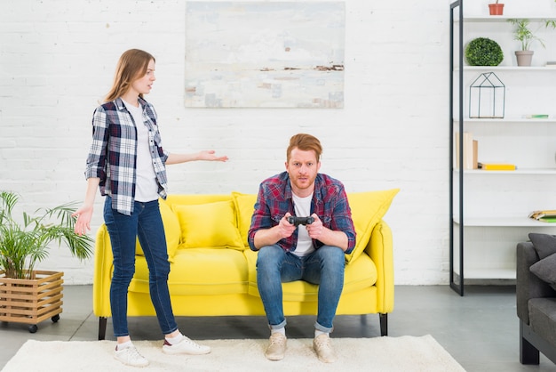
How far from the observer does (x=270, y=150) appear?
4688 millimetres

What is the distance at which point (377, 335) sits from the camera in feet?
11.7

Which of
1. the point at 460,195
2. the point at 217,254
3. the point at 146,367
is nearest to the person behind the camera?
the point at 146,367

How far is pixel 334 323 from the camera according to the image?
12.4 ft

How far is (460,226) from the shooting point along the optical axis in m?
4.47

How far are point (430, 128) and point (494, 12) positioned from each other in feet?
2.95

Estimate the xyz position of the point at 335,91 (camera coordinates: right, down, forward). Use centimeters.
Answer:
(41, -67, 466)

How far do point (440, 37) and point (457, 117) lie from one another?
601mm

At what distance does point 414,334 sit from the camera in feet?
11.7

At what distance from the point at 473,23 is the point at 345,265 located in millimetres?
2313

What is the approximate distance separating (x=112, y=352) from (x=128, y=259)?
0.50 metres

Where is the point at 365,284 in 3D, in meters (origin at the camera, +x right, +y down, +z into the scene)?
(0.45, 0.51, 3.39)

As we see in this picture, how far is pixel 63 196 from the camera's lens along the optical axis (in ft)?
15.4

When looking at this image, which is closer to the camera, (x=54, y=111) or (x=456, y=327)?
(x=456, y=327)

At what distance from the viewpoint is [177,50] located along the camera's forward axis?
15.2ft

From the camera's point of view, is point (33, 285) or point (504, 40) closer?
point (33, 285)

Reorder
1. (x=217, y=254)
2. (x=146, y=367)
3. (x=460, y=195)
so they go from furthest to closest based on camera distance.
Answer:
(x=460, y=195)
(x=217, y=254)
(x=146, y=367)

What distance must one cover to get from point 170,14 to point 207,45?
338 millimetres

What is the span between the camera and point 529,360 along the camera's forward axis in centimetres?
305

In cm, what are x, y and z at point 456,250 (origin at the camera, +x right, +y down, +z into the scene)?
(131, 47, 483)

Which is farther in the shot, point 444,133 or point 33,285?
point 444,133

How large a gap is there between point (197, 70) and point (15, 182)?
1517 millimetres

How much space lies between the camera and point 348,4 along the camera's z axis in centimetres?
466
